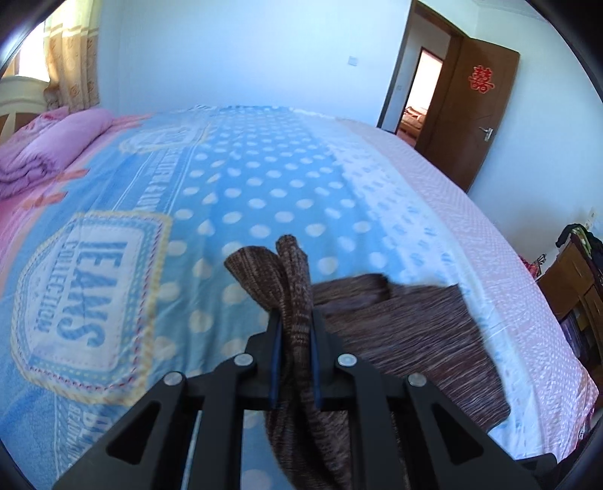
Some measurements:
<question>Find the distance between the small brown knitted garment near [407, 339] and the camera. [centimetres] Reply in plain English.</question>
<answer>That's 24.9 centimetres.</answer>
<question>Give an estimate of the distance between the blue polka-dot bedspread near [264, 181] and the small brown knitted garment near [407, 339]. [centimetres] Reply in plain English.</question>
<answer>Approximately 38.6 centimetres.</answer>
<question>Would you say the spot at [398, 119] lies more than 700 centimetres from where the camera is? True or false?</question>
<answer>false</answer>
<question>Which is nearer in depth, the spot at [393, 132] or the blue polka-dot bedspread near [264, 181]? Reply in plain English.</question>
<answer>That's the blue polka-dot bedspread near [264, 181].</answer>
